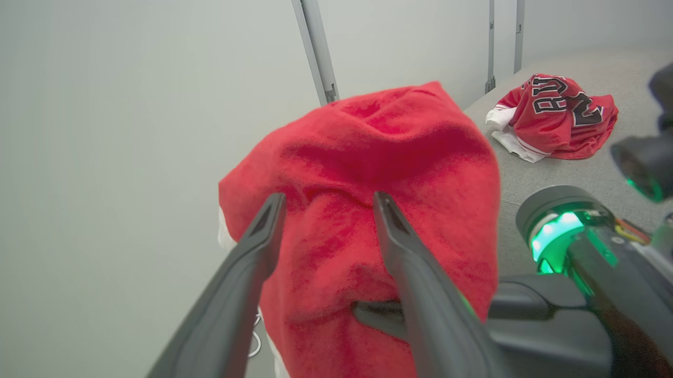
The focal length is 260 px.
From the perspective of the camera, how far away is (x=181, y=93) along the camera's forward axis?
0.48 metres

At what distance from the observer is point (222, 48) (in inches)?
20.21

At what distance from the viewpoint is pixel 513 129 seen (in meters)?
0.43

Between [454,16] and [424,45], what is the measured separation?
262 millimetres

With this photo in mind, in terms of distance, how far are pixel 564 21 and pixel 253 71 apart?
4.604ft

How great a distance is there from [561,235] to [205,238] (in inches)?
24.31

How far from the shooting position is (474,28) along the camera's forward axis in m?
1.20

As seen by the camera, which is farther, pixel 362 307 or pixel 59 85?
pixel 59 85

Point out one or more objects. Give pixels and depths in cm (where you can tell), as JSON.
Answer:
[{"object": "shorts", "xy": [368, 173]}, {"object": "grey seat", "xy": [552, 173], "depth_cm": 38.6}, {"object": "red jersey", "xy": [557, 118], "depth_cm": 37.7}]

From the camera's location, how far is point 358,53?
0.76 m

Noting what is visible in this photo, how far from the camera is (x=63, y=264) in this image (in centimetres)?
41.3

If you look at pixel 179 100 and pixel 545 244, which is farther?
pixel 179 100

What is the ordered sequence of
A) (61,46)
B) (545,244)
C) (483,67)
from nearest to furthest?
(545,244)
(61,46)
(483,67)

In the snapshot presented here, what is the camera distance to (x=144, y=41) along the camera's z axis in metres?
0.43

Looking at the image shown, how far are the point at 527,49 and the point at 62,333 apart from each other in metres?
1.98

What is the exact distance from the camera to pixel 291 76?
0.63 meters

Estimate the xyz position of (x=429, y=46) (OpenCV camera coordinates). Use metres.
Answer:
(0.362, -0.524, 0.989)

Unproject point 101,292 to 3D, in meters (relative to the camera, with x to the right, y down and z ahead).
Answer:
(-0.443, 0.212, 0.459)
